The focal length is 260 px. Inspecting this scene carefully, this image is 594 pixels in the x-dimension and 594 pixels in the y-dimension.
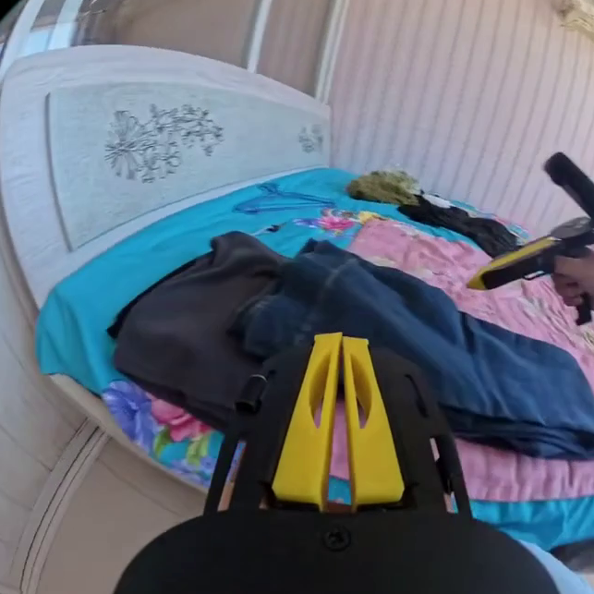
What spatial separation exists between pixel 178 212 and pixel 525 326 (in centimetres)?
111.7

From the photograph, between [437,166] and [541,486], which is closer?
[541,486]

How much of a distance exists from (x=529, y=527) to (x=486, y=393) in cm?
24.9

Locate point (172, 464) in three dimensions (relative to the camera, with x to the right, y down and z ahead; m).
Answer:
(-0.190, 0.227, 0.305)

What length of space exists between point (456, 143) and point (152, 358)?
2.516 m

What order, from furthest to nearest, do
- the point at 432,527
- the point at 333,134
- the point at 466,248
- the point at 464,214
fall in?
the point at 333,134, the point at 464,214, the point at 466,248, the point at 432,527

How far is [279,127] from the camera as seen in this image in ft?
4.343

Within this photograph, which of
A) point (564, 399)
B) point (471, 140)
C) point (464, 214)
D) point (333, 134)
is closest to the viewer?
point (564, 399)

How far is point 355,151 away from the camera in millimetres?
2150

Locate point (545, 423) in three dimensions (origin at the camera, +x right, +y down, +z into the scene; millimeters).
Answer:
(352, 174, 228)

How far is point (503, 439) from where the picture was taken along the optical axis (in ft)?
0.812

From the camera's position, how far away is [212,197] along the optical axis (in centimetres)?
100.0

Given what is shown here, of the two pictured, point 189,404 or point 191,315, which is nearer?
point 189,404

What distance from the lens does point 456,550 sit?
3.0cm

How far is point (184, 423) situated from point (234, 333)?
148mm

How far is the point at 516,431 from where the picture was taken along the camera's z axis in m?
0.239

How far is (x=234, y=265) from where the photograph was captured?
0.501m

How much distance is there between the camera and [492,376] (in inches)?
12.96

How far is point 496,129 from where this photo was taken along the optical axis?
153.1cm

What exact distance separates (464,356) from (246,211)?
0.908 meters

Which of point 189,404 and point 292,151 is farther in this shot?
point 292,151

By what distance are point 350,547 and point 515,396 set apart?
41.3 centimetres

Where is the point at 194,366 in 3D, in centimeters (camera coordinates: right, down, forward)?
(-14.1, 8.9, 33.4)
